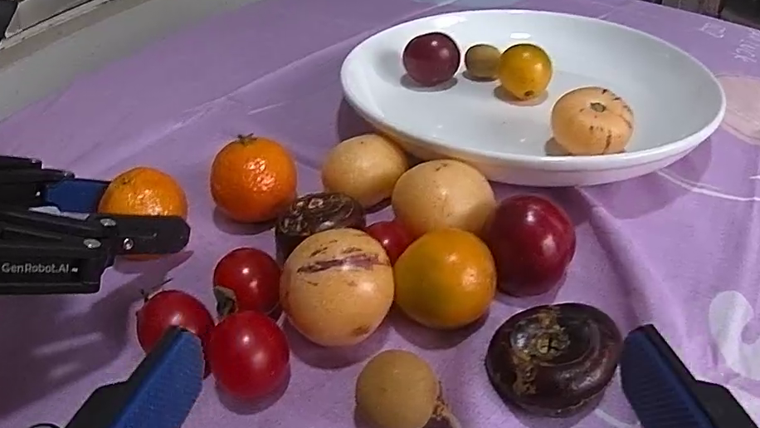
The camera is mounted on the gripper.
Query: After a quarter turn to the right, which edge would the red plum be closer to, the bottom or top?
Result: bottom
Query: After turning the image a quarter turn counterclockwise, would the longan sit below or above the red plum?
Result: below
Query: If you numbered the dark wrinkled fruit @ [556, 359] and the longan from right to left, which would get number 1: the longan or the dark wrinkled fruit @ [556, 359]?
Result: the dark wrinkled fruit
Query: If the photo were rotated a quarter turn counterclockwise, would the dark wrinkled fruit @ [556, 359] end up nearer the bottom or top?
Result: top
